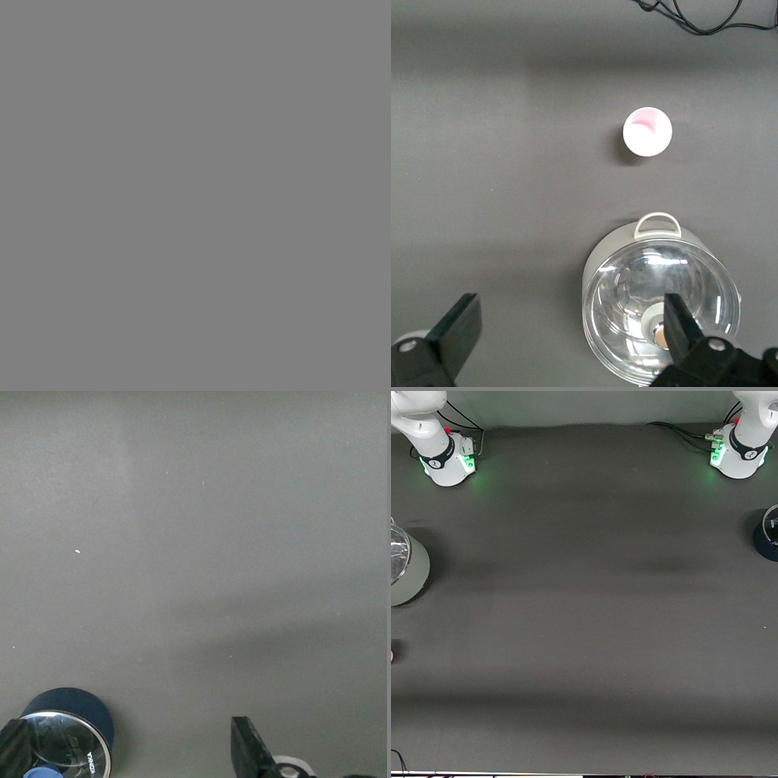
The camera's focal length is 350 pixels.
**How far the fingers are from the dark-blue saucepan near column 68, row 749?
Options: 6.7in | 10.2in | 15.6in | 4.4in**
15.6in

